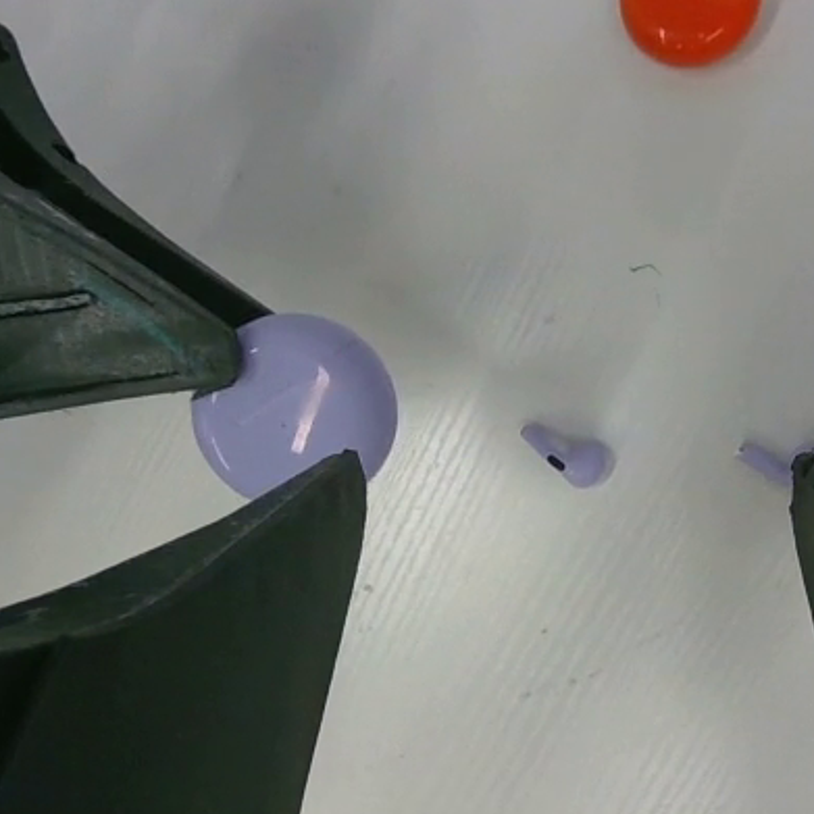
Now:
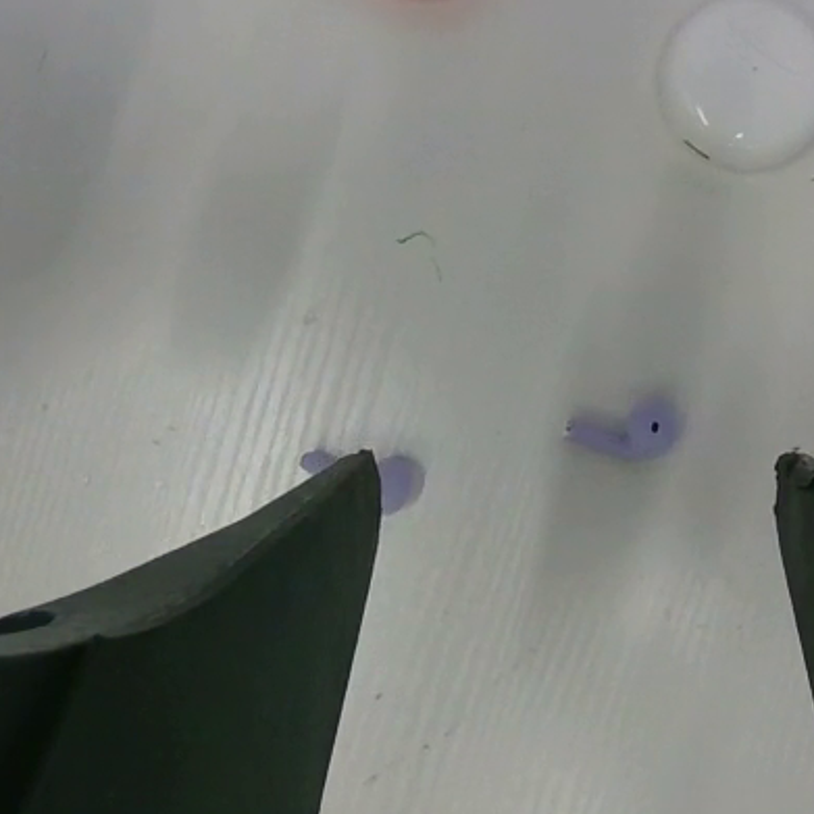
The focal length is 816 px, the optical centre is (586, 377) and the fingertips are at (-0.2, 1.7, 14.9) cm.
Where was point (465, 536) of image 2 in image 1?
[638, 518]
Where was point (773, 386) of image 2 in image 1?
out of view
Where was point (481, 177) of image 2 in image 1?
[708, 228]
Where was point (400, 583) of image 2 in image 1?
[580, 546]
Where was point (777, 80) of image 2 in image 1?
out of view
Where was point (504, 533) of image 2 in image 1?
[671, 524]
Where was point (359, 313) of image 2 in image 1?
[589, 321]
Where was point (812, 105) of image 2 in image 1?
out of view
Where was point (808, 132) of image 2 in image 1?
out of view
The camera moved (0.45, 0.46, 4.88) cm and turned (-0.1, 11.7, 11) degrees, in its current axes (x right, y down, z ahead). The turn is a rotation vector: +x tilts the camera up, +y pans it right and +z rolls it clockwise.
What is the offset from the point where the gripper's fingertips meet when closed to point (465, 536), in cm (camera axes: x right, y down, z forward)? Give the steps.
In image 1: (638, 518)
Lens distortion: small
With the camera's turn undone = (638, 518) rotated by (0.1, -11.7, -11) degrees = (498, 521)
Parallax in x = 498 - 465 = 33 px
Pixels from centre = 498 - 586 = -88 px
Depth = (focal length * move right - pixels from centre * move ahead) / parallax = (816 * 0.45 - (-88) * 4.88) / 33 = (367.2 - (-429.44)) / 33 = 796.64 / 33 = 24.1 cm
Right of the camera = (x - centre x) * depth / focal length = (465 - 586) * 24.1 / 816 = -3.6 cm
Down from the camera = (y - centre y) * depth / focal length = (536 - 377) * 24.1 / 816 = 4.7 cm
Offset = (right, down, depth) - fingertips = (-3.6, 4.7, 24.1) - (-0.2, 1.7, 14.9) = (-3.4, 3.0, 9.2) cm
Between the fingers? no
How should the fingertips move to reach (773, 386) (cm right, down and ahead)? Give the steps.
In image 1: out of view, so can't triangulate
Depth by eye: about 24.4 cm
Right of the camera = (x - centre x) * depth / focal length = (773 - 586) * 24.4 / 816 = 5.6 cm
Down from the camera = (y - centre y) * depth / focal length = (386 - 377) * 24.4 / 816 = 0.3 cm
Offset = (right, down, depth) - fingertips = (5.6, 0.3, 24.4) - (-0.2, 1.7, 14.9) = (5.8, -1.4, 9.5) cm
Between the fingers? no
